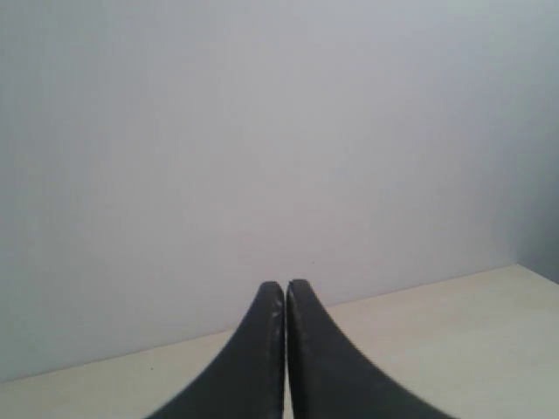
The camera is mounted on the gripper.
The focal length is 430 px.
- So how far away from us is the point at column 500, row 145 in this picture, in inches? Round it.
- About 26 inches.
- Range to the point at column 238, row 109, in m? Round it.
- About 0.60 metres.
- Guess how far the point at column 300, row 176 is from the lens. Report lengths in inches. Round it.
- About 25 inches.
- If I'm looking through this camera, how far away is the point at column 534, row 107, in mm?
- About 650 millimetres.
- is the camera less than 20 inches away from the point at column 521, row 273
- Nope.
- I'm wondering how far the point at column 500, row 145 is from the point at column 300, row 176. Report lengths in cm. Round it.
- About 31 centimetres.
